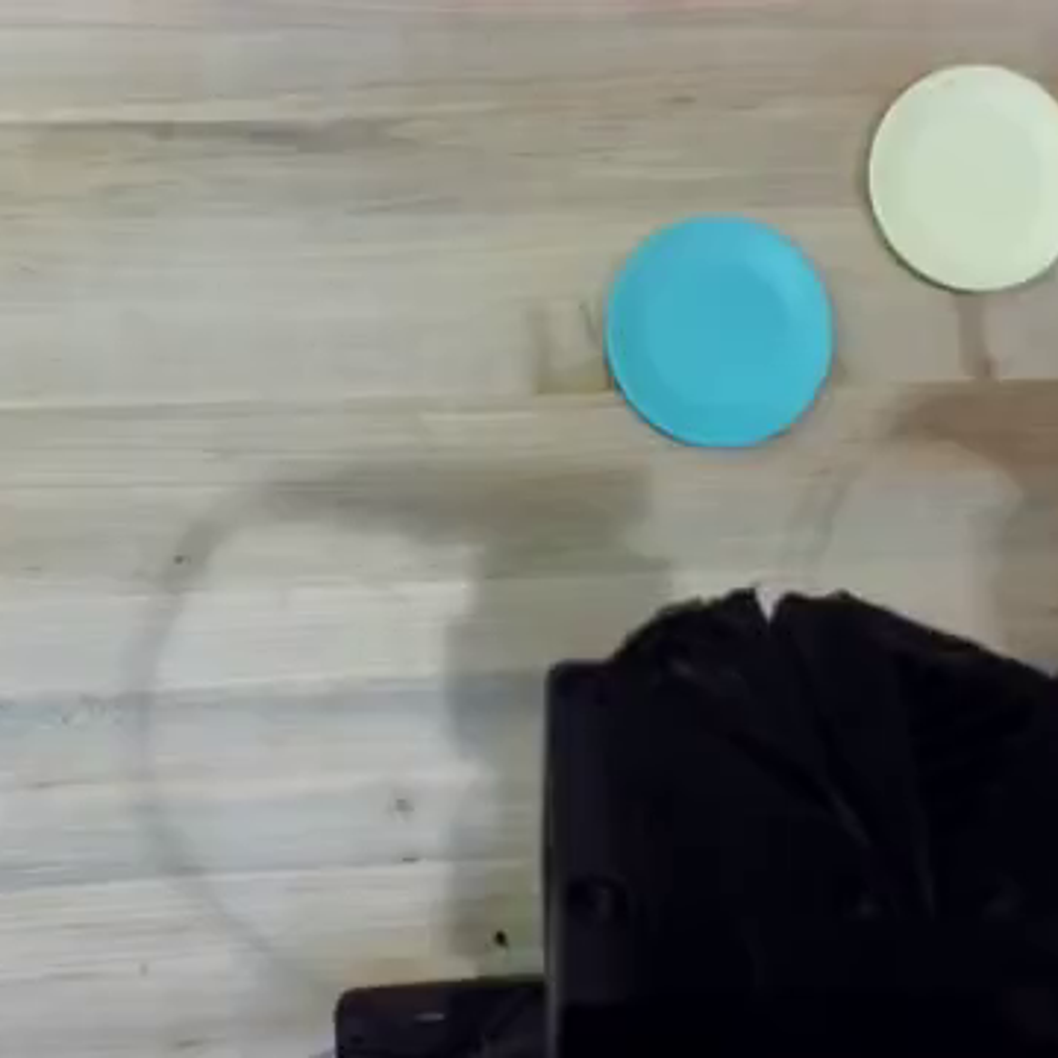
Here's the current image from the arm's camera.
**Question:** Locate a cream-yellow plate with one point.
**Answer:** [977, 180]

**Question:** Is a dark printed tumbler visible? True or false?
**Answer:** False.

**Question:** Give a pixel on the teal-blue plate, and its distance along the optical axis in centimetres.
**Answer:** [718, 333], 53.7 cm

